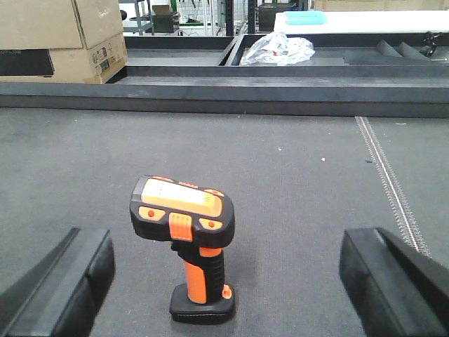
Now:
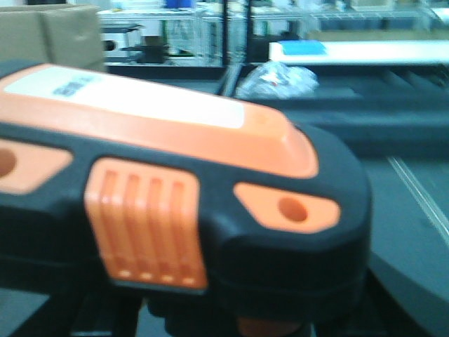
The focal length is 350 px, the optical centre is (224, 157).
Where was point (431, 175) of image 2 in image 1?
[385, 128]
